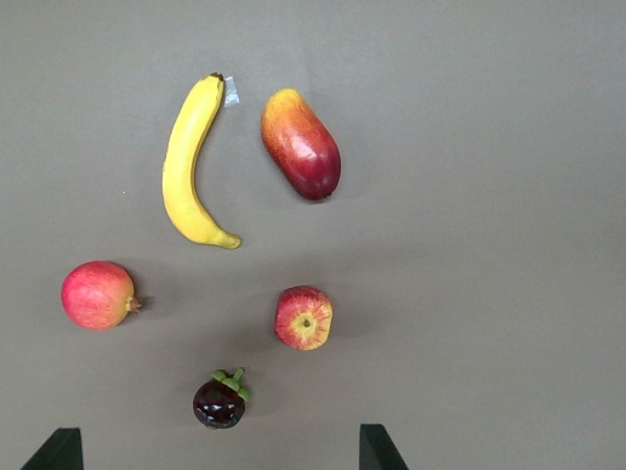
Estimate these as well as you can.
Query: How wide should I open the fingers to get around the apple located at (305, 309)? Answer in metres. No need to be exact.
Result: 0.06
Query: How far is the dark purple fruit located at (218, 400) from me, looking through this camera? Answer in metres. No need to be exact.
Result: 0.54
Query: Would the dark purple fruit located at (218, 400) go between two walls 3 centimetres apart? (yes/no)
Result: no
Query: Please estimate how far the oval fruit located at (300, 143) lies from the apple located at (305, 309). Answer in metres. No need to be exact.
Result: 0.17
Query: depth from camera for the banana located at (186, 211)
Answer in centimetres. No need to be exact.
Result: 51
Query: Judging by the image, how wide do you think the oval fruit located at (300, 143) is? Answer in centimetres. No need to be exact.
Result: 6
